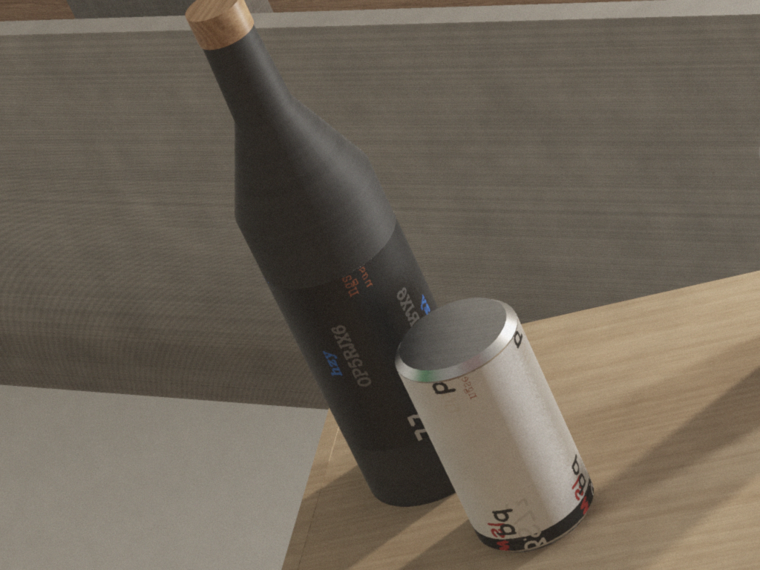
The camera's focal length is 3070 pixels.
Along the camera's viewing axis, the can at x=495, y=424 is 1.53 m out.
From the camera's viewpoint, the closer of the point at x=522, y=312 and the point at x=458, y=557 is the point at x=458, y=557.
Ranking the point at x=395, y=266 and the point at x=550, y=98 by depth, the farther comes out as the point at x=550, y=98.
The depth of the bottle at x=326, y=256 is 1.57 m.
By my estimate, the point at x=168, y=410 is 2.52 m from the camera.
Of the two, the point at x=679, y=282 and the point at x=685, y=400, the one nearest the camera is the point at x=685, y=400.
